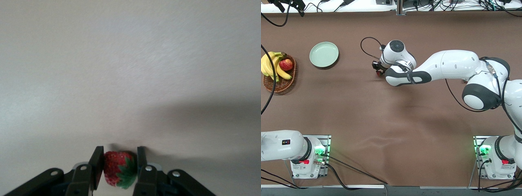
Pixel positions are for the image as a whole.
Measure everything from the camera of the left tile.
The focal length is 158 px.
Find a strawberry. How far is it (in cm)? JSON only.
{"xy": [118, 168], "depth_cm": 14.4}
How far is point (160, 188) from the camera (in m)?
0.105
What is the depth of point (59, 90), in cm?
18.2
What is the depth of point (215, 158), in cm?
12.9
